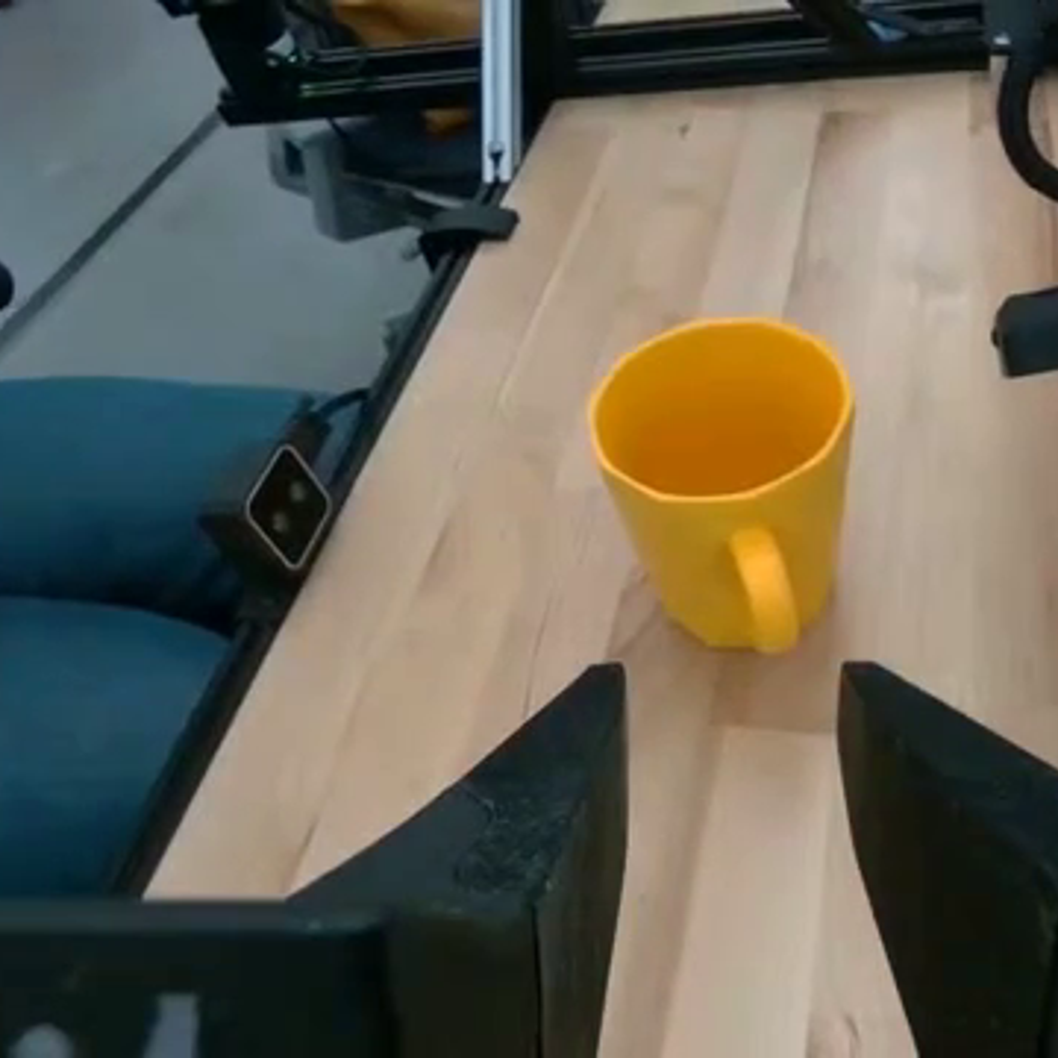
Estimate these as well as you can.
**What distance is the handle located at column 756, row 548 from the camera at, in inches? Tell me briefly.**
The camera is 11.7 inches from the handle located at column 756, row 548.

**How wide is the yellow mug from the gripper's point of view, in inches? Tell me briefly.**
I'd estimate 3.1 inches.

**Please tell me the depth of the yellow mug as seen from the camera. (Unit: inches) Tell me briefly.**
14.2 inches or so.

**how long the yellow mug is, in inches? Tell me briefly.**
Around 4.7 inches long.

